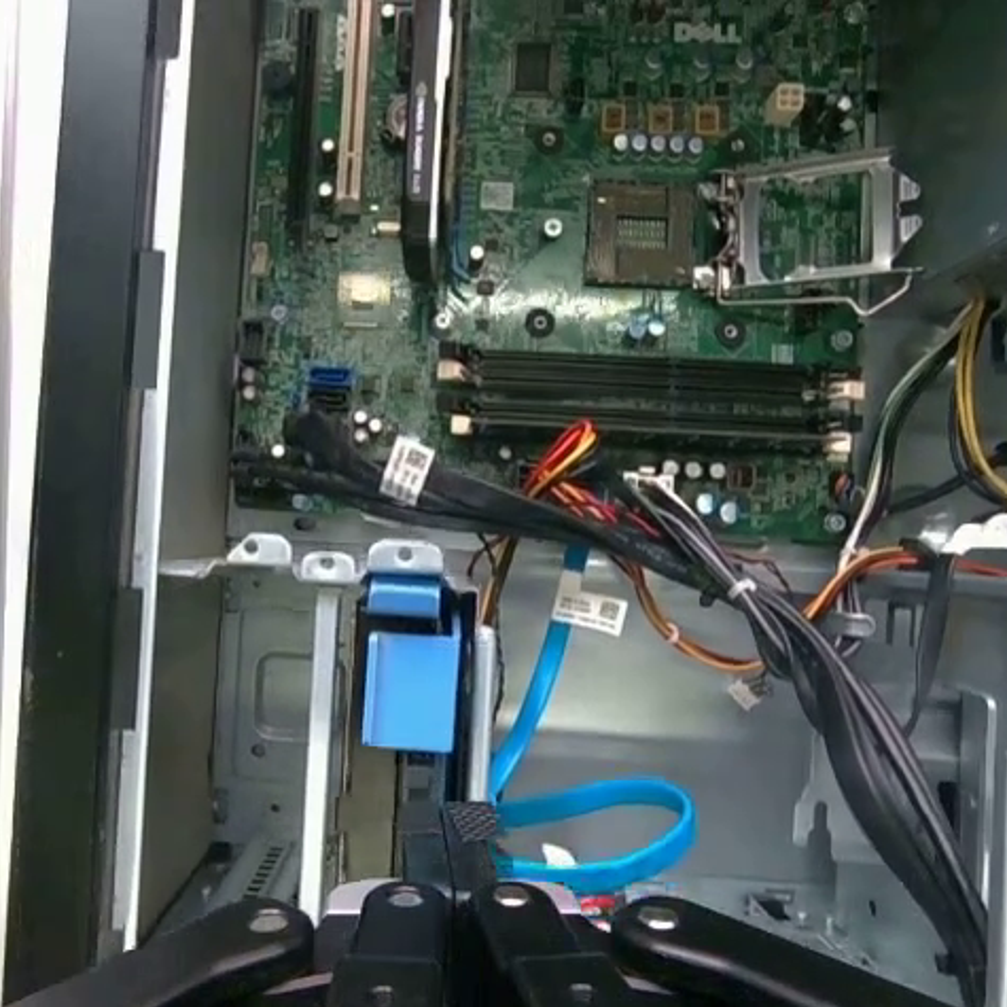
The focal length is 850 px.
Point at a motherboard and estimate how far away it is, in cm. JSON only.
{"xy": [543, 213], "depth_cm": 33.9}
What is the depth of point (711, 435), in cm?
30.6
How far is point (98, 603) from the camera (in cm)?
18.3
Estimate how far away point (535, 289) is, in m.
0.34
